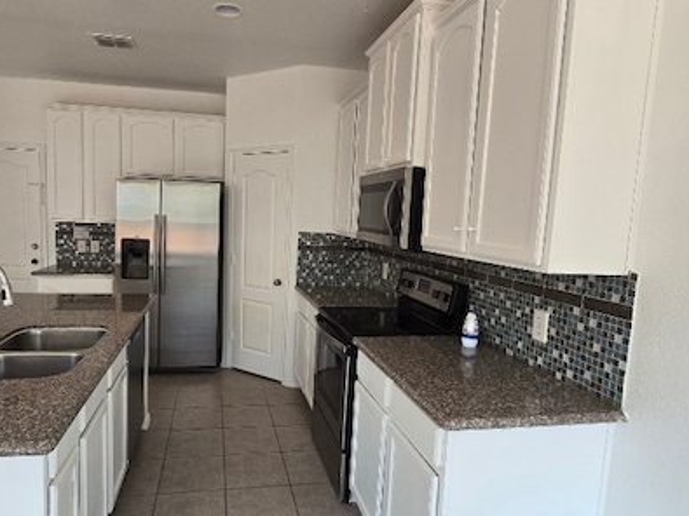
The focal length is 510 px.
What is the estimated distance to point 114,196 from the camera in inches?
176

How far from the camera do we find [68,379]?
1.56 m

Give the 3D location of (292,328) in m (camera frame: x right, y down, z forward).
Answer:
(-0.43, 0.57, 4.07)

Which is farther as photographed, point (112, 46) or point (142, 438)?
point (112, 46)

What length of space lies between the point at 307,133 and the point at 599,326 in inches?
109

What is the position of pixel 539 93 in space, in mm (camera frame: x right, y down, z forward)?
(560, -478, 1543)

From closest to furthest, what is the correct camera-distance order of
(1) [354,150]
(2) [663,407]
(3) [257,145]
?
(2) [663,407] → (1) [354,150] → (3) [257,145]

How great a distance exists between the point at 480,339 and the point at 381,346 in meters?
0.47

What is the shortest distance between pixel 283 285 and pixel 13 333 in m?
2.24

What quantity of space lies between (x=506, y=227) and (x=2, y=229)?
4618mm

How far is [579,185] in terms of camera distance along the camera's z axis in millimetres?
1511

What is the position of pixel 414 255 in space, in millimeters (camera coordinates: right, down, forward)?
(405, -15, 3106)

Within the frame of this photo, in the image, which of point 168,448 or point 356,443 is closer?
point 356,443

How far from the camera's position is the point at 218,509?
2.35m

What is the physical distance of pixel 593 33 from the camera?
145cm

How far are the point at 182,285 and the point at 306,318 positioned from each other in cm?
122

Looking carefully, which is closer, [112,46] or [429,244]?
[429,244]

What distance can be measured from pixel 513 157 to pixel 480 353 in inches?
33.7

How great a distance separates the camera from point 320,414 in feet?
9.15

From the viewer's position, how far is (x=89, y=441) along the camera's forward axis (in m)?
1.70

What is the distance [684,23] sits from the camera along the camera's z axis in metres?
1.45

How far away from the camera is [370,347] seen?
213 cm

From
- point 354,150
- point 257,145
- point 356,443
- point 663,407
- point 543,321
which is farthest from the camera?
point 257,145
